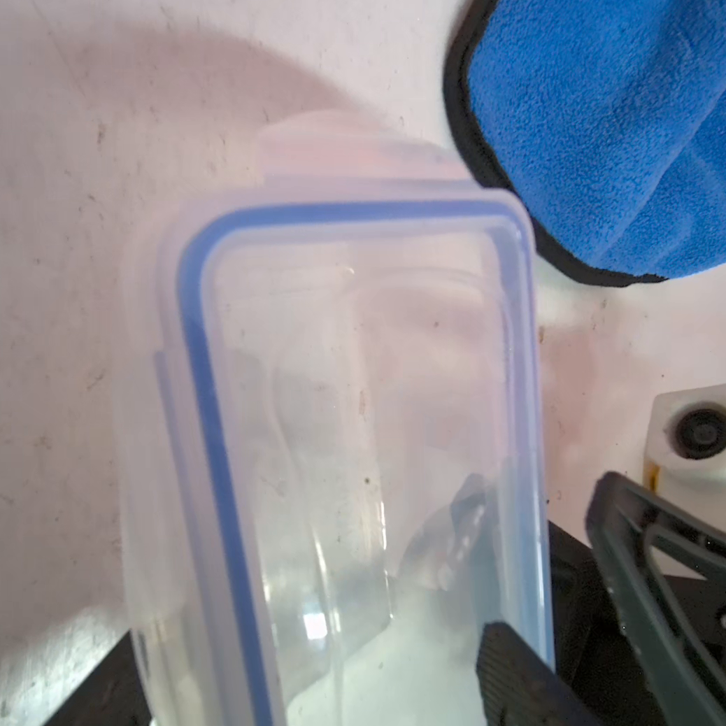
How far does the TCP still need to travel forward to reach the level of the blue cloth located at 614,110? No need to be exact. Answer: 15 centimetres
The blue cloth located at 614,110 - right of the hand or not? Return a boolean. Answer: true
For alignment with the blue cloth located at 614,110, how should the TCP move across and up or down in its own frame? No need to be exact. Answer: right: 12 centimetres / up: 10 centimetres
